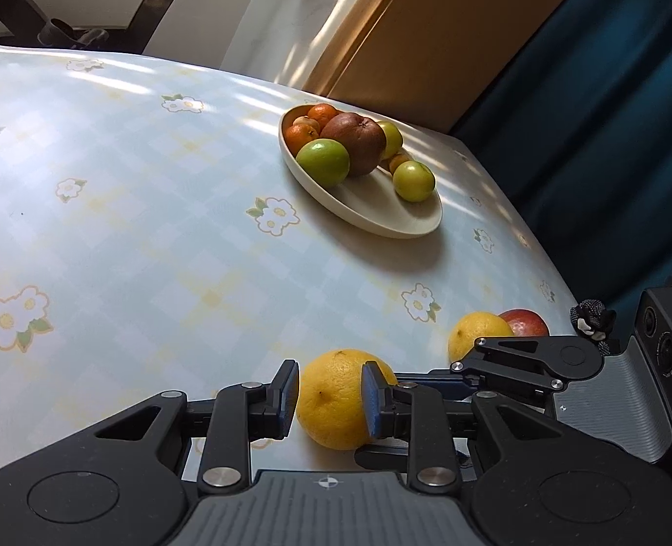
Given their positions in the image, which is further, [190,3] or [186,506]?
[190,3]

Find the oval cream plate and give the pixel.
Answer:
(384, 218)

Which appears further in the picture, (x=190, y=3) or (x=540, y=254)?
(x=190, y=3)

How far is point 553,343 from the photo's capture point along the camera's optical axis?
8.13 inches

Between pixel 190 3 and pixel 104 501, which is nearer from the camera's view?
pixel 104 501

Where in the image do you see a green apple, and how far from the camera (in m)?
(323, 162), 0.304 m

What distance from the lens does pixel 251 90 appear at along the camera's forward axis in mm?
402

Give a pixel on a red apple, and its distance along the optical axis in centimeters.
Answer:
(523,323), 30.5 centimeters

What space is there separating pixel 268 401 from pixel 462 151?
0.704 m

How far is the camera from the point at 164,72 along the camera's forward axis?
339mm

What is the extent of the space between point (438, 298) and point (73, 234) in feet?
1.015

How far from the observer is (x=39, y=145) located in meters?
0.202

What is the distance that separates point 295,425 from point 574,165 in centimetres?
70.6

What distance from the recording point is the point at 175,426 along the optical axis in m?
0.079

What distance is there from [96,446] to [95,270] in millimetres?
161

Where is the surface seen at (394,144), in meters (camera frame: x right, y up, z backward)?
(0.069, 0.152, -0.408)

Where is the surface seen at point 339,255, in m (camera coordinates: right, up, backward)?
(0.003, 0.014, -0.302)

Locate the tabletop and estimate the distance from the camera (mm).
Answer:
(140, 225), 218 mm

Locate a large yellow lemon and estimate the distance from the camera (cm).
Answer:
[336, 399], 16.0 cm

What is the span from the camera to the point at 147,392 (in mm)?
164

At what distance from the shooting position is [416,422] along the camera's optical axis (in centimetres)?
8.3

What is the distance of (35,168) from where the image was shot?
0.191m
